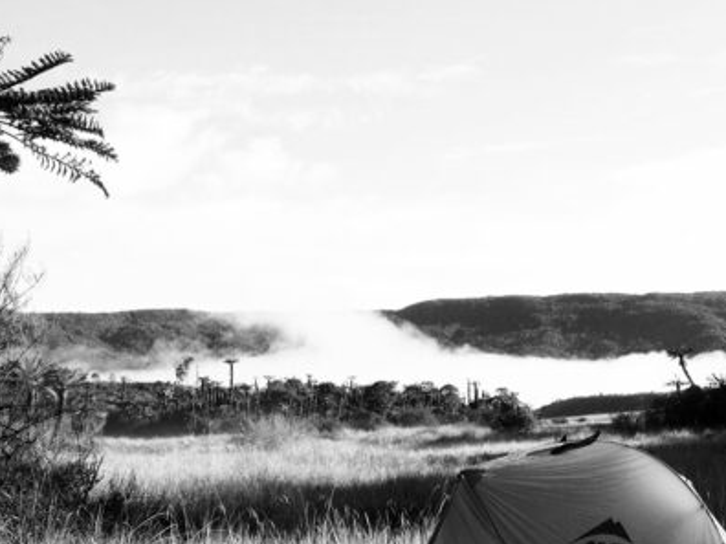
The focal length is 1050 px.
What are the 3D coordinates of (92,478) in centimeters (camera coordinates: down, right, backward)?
(270, -349, -1381)

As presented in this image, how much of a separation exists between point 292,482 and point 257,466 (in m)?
4.63

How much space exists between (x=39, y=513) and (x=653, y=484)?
7.57 m

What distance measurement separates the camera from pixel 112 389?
173ft

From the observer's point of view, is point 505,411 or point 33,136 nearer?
point 33,136

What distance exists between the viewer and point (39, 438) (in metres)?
14.1

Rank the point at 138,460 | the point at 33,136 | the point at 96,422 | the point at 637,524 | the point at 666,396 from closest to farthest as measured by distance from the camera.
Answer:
the point at 637,524 → the point at 33,136 → the point at 96,422 → the point at 138,460 → the point at 666,396

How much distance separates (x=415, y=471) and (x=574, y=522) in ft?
49.0

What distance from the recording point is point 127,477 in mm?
20259

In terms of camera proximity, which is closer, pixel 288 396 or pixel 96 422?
pixel 96 422

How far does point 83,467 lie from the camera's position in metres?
14.0

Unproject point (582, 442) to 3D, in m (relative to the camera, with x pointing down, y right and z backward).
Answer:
(1.36, 1.74, -8.17)

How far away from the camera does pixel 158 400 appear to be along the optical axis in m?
54.0

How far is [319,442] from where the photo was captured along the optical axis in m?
35.0

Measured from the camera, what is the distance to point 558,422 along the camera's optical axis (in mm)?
48262

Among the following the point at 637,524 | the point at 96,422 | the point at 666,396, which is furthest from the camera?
the point at 666,396

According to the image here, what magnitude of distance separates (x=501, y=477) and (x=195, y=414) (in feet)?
126

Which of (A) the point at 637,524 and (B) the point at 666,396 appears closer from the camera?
(A) the point at 637,524

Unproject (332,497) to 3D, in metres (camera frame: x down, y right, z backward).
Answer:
(3.61, -0.48, -16.67)

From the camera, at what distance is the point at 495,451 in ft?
97.3

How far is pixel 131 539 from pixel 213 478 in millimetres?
8847

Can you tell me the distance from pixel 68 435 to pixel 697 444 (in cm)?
2028

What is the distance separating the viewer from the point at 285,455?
28.7 meters
